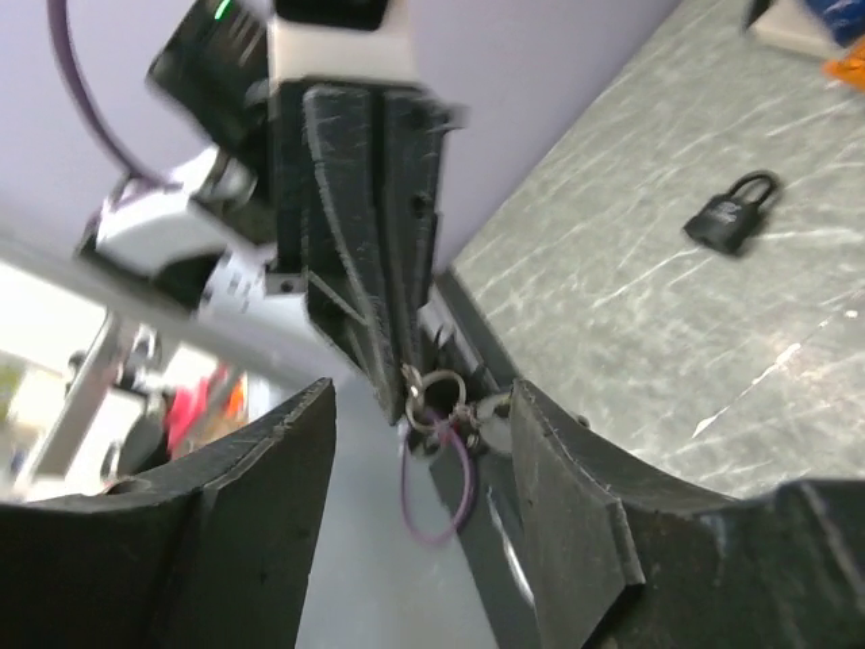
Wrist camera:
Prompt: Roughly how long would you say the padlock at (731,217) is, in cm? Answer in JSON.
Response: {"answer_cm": 9.1}

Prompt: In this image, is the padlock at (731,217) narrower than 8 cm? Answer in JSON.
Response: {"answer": true}

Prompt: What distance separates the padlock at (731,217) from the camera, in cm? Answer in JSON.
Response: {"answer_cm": 49.8}

